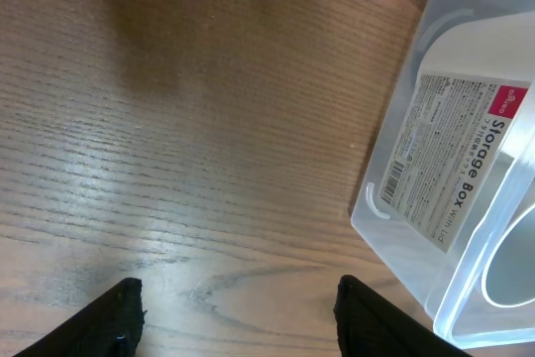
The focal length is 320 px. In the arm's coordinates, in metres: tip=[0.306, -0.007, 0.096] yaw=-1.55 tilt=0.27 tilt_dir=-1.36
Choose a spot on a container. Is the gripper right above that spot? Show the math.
Container: pixel (451, 206)
Where the gripper would land: (186, 167)
Offset right in the picture ≈ 0.109 m
Offset up in the picture ≈ 0.003 m
Picture right, in the arm's axes = (cos(yaw), sin(yaw)) = (cos(-1.55), sin(-1.55)) = (0.021, -1.000)
Picture up, in the arm's axes = (-sin(yaw), cos(yaw)) = (1.000, 0.021)
Move = offset right × picture right + offset up × picture up = 0.109 × (0.021, -1.000) + 0.003 × (1.000, 0.021) = (0.005, -0.109) m
Target = tip + move = (0.306, -0.007) + (0.005, -0.109) = (0.311, -0.116) m
Length of the move = √(0.005² + (-0.109)²) = 0.109 m
Lined up (within 0.02 m)? 0.109 ≥ 0.02, so no
